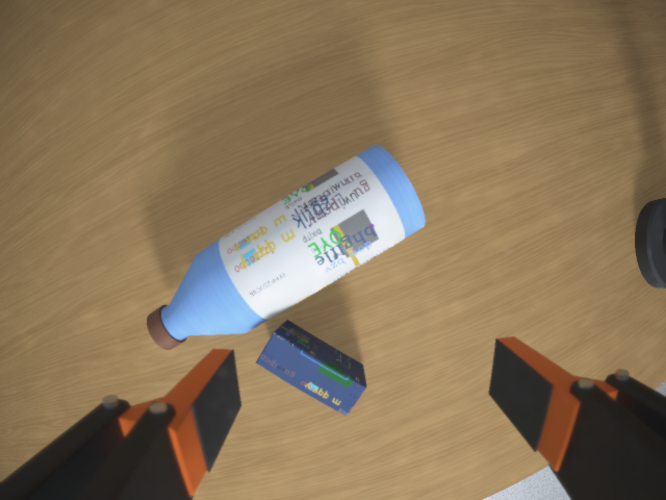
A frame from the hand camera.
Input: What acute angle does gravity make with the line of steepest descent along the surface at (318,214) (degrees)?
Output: 79
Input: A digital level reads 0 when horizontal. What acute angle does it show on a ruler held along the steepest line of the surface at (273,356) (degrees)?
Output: 0
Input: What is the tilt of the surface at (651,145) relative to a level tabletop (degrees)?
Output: 0
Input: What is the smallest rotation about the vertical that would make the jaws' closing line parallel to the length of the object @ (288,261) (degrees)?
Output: 29
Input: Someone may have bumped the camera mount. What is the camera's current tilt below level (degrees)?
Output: 87
